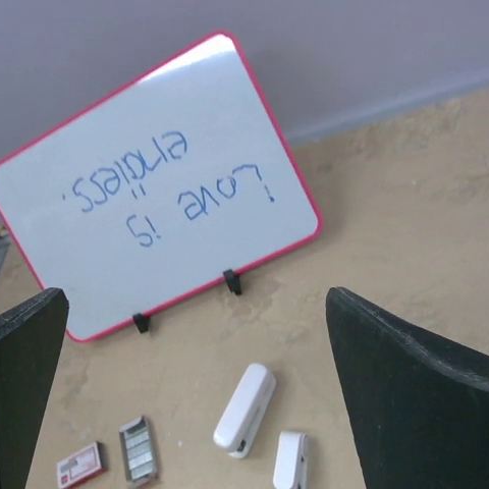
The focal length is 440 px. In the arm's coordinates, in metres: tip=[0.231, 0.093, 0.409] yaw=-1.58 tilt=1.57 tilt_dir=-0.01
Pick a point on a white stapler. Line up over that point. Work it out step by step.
White stapler: pixel (237, 427)
Going straight down, the gripper lands: below the image
Gap right in the image ≈ -0.128 m
Gap up in the image ≈ 0.071 m
Image right, in the arm's axes = (cos(yaw), sin(yaw)) = (cos(-1.58), sin(-1.58)) = (-0.009, -1.000)
Image up, in the arm's axes = (-sin(yaw), cos(yaw)) = (1.000, -0.009)
Move = gap right × image right + gap up × image up = -0.128 × (-0.009, -1.000) + 0.071 × (1.000, -0.009) = (0.072, 0.127) m
Target = tip + move = (0.231, 0.093) + (0.072, 0.127) = (0.303, 0.220) m
Length of the move = √(0.072² + 0.127²) = 0.146 m
Lined up before moving (within 0.02 m)? 0.146 ≥ 0.02, so no
